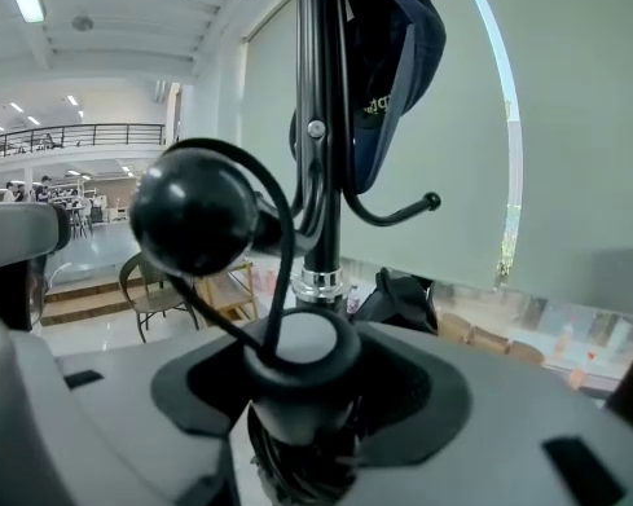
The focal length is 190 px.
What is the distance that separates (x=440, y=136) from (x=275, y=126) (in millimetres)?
967

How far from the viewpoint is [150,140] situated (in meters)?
4.48

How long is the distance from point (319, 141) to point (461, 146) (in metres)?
0.65

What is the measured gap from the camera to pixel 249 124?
4.193ft

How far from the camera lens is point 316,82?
0.10 m

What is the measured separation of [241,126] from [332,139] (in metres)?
1.71

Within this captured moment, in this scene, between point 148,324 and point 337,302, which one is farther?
point 148,324

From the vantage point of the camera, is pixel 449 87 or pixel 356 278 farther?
pixel 356 278

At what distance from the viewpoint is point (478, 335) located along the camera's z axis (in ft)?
1.64

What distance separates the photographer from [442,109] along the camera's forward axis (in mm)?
486

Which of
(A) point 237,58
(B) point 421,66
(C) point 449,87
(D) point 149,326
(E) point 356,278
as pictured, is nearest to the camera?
(B) point 421,66

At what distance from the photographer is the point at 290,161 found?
103.5 centimetres

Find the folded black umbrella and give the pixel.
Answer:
[297, 365]

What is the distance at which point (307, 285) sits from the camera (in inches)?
6.55

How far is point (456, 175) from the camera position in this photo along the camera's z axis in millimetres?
527

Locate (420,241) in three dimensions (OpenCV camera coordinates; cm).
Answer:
(38.2, -3.7, 67.4)

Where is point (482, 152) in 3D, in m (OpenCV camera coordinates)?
(0.517, -0.298, 0.449)

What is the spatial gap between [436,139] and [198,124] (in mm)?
2264
